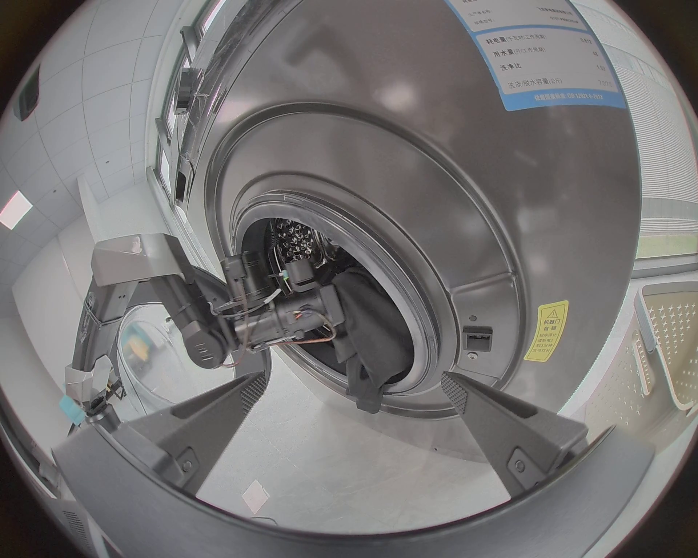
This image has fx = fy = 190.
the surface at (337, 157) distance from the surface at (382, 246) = 0.063 meters
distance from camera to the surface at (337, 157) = 0.101 meters
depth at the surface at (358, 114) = 0.077 meters
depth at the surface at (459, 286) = 0.107 meters
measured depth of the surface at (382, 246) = 0.123 meters
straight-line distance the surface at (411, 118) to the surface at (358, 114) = 0.028 meters
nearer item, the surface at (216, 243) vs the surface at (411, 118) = the surface at (411, 118)
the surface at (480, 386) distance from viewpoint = 0.068 meters
